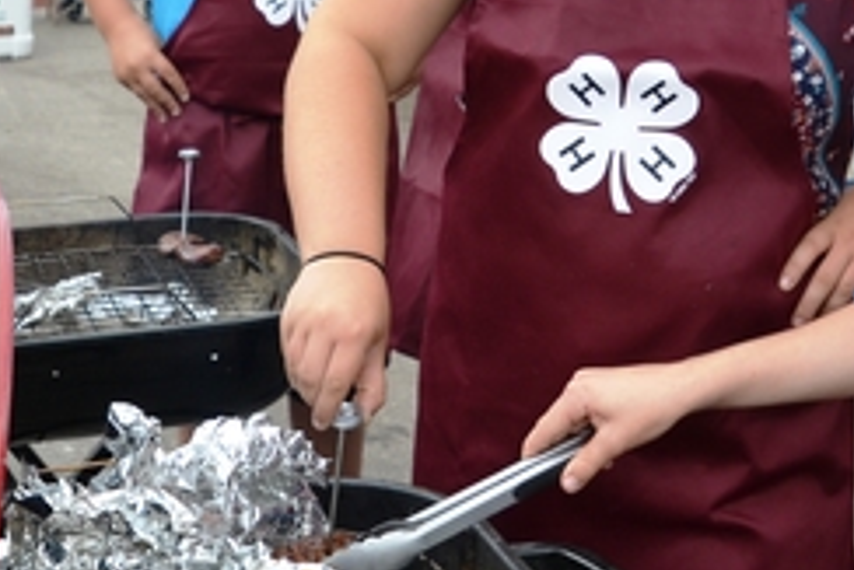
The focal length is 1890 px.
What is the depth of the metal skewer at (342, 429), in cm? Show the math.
Opposite edges: (356, 406), (327, 529)
Actual size ≈ 11.2 cm
Size in the image = √((356 - 327)² + (529 - 406)²) = 126 px
Depth = focal length × actual size / size in the image = 1890 × 11.2 / 126 = 168.0 cm
